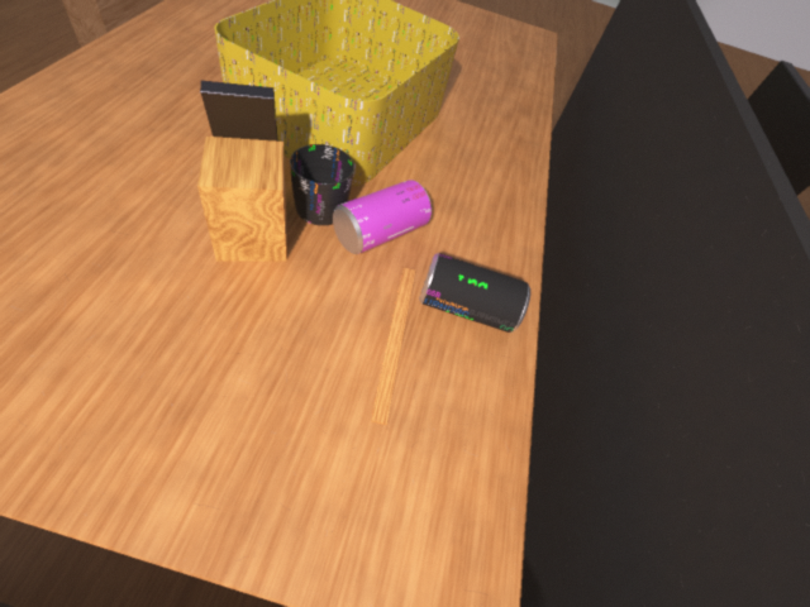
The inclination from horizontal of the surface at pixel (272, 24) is 90 degrees.
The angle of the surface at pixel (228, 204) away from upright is 0 degrees.
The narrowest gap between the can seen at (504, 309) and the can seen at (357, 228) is 6.1 cm.
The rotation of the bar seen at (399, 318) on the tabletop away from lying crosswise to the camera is 81 degrees.
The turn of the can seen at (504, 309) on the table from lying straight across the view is 15 degrees.
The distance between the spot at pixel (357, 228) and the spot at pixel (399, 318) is 12.0 cm.
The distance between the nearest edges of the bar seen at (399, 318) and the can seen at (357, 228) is 4.1 cm.
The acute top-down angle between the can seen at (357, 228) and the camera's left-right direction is 38 degrees.
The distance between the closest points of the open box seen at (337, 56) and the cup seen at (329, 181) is 2.1 cm.
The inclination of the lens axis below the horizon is 53 degrees.
